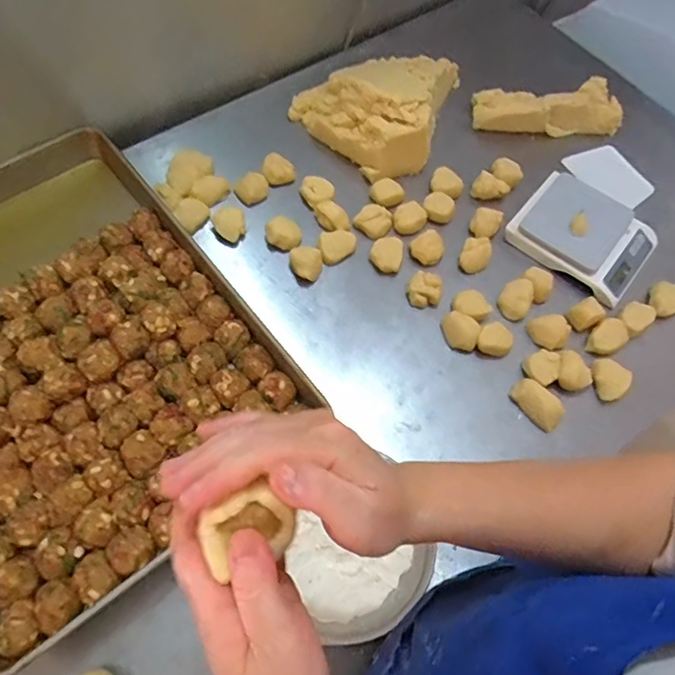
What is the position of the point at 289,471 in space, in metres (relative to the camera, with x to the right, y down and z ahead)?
(-0.022, 0.062, 0.244)

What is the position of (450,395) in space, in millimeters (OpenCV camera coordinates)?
(145, 74, 669)

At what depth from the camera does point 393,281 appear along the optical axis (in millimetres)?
747

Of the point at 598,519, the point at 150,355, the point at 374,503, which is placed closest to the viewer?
the point at 374,503

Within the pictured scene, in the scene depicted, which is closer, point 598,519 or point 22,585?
point 598,519

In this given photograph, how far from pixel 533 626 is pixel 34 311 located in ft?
2.027

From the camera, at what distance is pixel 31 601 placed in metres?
0.500

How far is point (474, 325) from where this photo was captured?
26.53 inches

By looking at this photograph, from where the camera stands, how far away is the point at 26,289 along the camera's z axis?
25.20 inches

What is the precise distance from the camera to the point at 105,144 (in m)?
0.790

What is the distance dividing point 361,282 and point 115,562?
451 mm

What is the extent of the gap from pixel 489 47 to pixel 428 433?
2.768ft

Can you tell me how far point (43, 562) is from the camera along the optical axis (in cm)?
51.1

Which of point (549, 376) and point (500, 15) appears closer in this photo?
point (549, 376)

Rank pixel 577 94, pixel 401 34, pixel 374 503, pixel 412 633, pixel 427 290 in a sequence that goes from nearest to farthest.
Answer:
pixel 374 503
pixel 412 633
pixel 427 290
pixel 577 94
pixel 401 34

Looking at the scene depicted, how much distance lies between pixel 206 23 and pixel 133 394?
565 mm

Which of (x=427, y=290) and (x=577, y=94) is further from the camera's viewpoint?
(x=577, y=94)

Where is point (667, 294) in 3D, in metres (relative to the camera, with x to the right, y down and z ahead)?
(0.457, -0.059, 0.723)

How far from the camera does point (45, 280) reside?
65.0 cm

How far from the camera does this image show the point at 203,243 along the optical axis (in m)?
0.749

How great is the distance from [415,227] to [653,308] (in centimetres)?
34.4

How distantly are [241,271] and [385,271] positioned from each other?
7.91 inches

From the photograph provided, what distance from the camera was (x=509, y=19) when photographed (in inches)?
38.89
